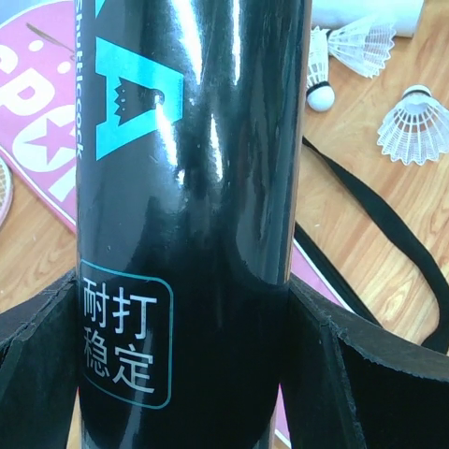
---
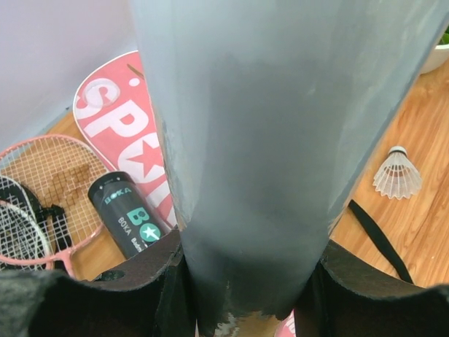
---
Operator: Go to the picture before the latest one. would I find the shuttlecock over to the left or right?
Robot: right
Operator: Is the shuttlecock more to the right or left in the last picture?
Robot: right
